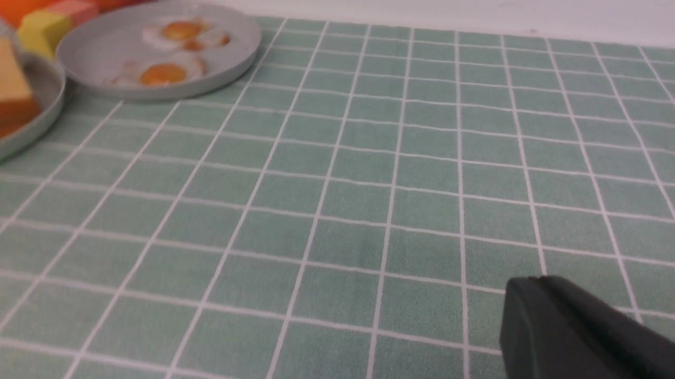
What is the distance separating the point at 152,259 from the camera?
290 millimetres

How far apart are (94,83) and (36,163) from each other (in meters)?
0.093

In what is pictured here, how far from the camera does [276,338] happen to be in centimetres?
25.3

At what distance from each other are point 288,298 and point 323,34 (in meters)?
0.350

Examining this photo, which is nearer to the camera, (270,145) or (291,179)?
(291,179)

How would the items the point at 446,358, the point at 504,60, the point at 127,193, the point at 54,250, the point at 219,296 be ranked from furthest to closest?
the point at 504,60 > the point at 127,193 > the point at 54,250 > the point at 219,296 > the point at 446,358

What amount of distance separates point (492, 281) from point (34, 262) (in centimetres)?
27.3

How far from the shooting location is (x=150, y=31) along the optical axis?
50.5cm

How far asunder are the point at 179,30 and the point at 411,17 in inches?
9.97

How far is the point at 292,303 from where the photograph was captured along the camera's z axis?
269 millimetres

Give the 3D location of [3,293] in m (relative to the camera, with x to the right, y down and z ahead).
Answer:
(-0.192, 0.053, 0.268)

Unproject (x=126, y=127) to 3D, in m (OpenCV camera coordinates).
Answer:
(-0.180, -0.057, 0.390)

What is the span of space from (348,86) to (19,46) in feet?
1.136

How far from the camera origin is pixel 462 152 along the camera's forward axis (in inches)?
14.86

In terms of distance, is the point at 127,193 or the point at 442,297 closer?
the point at 442,297

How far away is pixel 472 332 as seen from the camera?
0.851ft

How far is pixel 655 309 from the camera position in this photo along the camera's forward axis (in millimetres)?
274

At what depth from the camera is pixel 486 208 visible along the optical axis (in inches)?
13.02

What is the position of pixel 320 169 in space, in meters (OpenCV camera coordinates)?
(-0.021, -0.022, 0.357)

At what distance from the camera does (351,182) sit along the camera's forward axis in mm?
347

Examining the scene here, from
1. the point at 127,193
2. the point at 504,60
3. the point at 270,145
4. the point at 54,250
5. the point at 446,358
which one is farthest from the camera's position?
the point at 504,60

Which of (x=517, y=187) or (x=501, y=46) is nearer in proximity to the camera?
(x=517, y=187)

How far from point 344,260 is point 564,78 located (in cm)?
31.4
